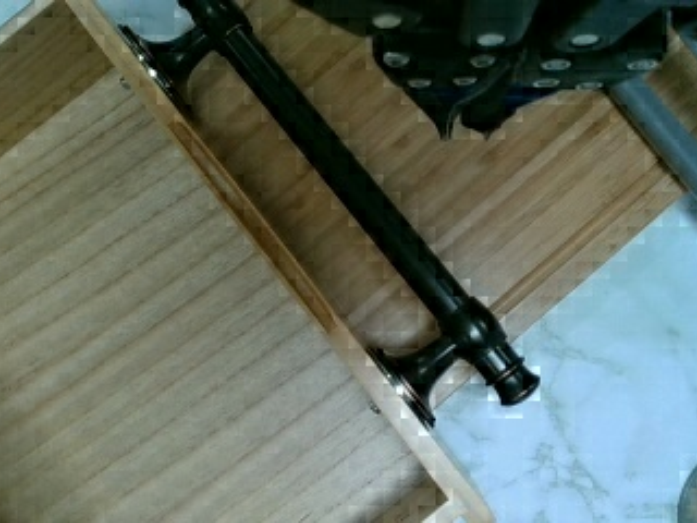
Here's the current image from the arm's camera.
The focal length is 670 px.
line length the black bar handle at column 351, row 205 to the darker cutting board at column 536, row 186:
0.132 meters
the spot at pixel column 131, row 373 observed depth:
0.431 meters
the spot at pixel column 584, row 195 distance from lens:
0.428 meters
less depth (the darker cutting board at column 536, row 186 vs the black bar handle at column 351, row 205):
the black bar handle
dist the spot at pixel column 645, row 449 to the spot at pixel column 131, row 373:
0.326 meters
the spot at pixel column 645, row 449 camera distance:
0.422 meters
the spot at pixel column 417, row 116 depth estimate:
0.441 meters
